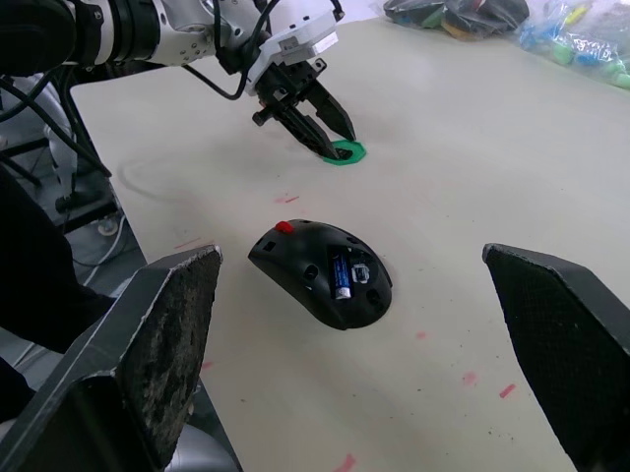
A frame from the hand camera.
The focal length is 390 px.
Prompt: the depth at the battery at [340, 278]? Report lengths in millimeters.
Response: 243 mm

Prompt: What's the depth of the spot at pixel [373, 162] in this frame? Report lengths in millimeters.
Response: 389 mm

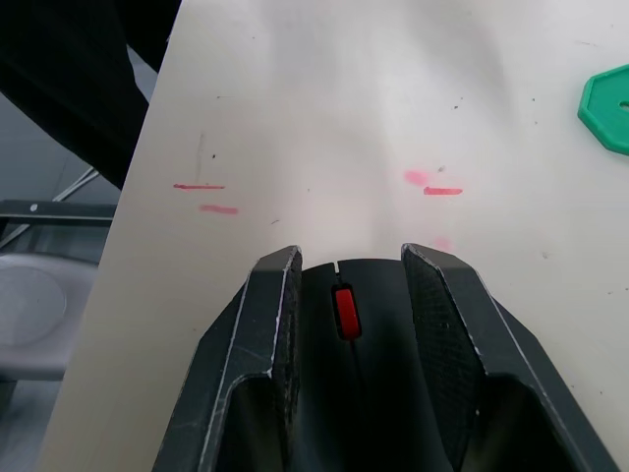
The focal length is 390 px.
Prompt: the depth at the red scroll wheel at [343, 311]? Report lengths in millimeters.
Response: 103 mm

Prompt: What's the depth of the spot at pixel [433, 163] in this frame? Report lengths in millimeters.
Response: 149 mm

